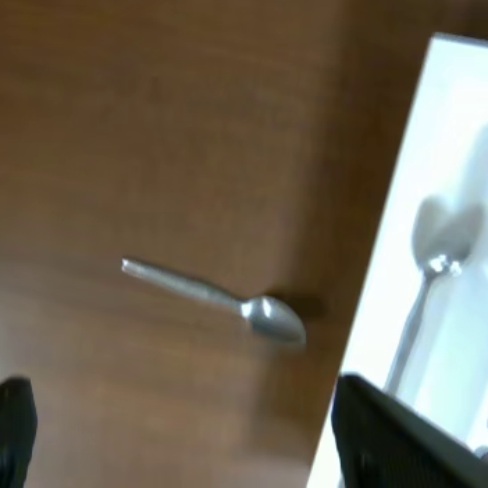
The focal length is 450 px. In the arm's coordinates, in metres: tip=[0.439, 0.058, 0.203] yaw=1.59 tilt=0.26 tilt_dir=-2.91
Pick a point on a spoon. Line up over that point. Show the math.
Spoon: at (271, 319)
Going straight down, the gripper lands at: (204, 226)
Offset right in the picture ≈ 0.048 m
Offset up in the picture ≈ -0.066 m
Picture right, in the arm's axes = (cos(yaw), sin(yaw)) = (cos(1.59), sin(1.59)) = (-0.019, 1.000)
Picture up, in the arm's axes = (-sin(yaw), cos(yaw)) = (-1.000, -0.019)
Move = offset right · picture right + offset up · picture up = 0.048 · (-0.019, 1.000) + (-0.066) · (-1.000, -0.019) = (0.065, 0.049) m
Goal = tip + move = (0.439, 0.058) + (0.065, 0.049) = (0.504, 0.107) m
Distance to move = √(0.065² + 0.049²) = 0.081 m
Lined up to begin with (within 0.02 m)? 0.081 ≥ 0.02, so no
